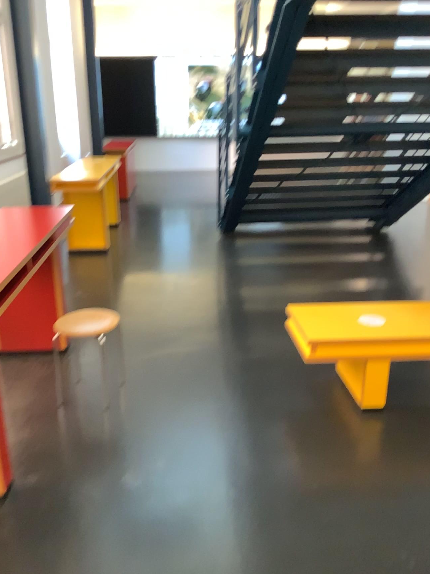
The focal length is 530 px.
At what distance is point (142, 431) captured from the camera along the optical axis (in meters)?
2.71

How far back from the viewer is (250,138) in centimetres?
452

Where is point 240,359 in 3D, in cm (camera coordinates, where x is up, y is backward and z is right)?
(-48, -352, 17)

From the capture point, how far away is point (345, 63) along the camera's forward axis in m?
3.86

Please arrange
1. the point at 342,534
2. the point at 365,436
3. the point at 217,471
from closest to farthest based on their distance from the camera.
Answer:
the point at 342,534 → the point at 217,471 → the point at 365,436

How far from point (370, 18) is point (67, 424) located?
3.05 metres

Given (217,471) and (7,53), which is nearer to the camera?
(217,471)

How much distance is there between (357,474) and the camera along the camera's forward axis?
2.39 m

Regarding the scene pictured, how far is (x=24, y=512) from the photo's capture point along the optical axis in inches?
84.9

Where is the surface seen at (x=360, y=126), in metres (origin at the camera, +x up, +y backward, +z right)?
(1.42, -4.69, 1.28)

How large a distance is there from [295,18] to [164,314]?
2311 mm

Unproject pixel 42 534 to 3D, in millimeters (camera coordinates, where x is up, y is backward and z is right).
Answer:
(-957, -2045, -669)

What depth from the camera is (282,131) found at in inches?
188

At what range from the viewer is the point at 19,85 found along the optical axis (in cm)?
426

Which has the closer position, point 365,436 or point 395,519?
point 395,519

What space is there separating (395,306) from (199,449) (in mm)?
1453

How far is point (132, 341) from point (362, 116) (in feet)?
8.95

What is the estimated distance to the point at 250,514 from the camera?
216cm

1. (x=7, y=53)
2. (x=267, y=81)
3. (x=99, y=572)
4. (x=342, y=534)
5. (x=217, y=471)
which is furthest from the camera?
(x=7, y=53)

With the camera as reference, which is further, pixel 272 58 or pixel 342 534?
pixel 272 58

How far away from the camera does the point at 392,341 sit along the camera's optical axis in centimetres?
273

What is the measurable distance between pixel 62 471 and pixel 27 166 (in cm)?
286

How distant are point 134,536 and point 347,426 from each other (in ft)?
4.10
